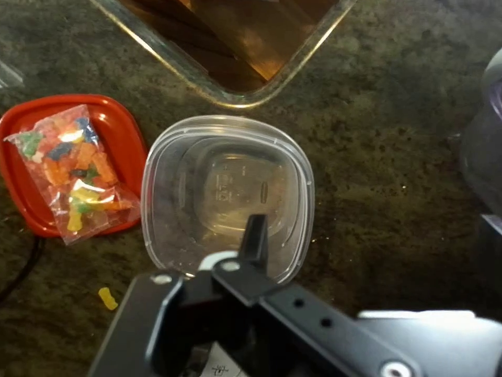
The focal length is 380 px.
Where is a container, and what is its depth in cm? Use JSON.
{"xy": [228, 188], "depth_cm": 43.0}
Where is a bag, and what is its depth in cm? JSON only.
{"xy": [72, 167], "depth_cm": 40.2}
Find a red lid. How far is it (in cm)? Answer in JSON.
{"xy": [116, 125], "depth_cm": 41.1}
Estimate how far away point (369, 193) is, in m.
0.427
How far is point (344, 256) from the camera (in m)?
0.449
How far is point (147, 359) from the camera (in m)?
0.080
